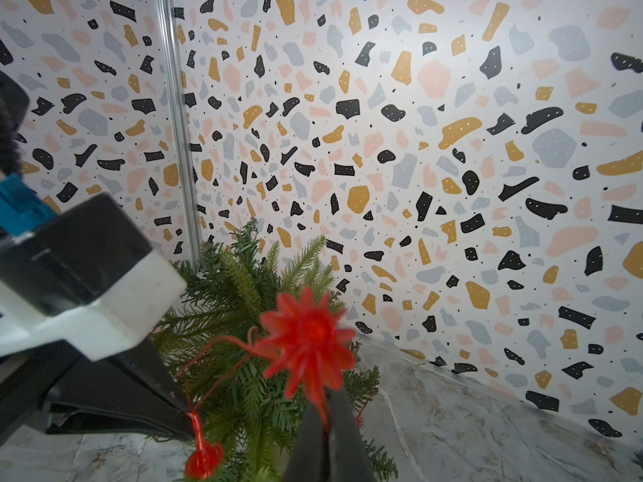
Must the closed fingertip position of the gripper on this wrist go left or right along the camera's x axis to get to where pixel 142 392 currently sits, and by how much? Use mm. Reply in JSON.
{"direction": "left", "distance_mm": 98}

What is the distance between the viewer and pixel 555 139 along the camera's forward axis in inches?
17.17

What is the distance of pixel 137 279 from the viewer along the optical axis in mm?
96

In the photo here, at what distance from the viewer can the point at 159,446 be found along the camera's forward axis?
454 millimetres

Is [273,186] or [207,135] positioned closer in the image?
[273,186]

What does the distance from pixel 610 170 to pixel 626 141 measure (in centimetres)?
4.1

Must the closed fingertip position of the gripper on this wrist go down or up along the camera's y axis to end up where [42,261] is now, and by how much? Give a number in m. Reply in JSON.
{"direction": "up", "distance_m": 0.045}

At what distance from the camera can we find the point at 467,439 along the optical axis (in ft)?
1.583

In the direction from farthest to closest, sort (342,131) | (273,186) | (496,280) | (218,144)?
(218,144) → (273,186) → (342,131) → (496,280)

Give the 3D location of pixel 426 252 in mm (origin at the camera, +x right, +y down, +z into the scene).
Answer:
(234, 23, 593)

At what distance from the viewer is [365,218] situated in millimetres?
645

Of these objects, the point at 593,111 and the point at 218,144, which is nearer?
the point at 593,111

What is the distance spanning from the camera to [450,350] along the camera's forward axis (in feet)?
2.056

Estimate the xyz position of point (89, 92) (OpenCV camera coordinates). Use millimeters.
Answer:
(-545, -327, 647)

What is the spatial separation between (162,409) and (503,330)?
0.625 m

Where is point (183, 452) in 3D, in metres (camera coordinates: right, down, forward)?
(-0.225, 0.321, 0.448)

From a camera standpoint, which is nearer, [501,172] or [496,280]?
[501,172]

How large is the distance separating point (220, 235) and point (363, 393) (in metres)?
0.711

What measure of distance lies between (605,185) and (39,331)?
0.651 metres

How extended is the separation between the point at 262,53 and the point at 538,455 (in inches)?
37.17

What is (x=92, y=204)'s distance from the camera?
0.301 ft

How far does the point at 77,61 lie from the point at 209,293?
72.2 centimetres

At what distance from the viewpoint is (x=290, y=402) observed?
23.1cm

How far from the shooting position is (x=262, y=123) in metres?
0.704

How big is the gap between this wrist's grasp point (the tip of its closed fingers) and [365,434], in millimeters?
480

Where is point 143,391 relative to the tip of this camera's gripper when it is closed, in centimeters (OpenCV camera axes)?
(-9.8, 2.5, 5.2)

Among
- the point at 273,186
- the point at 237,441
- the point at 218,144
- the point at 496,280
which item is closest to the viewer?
the point at 237,441
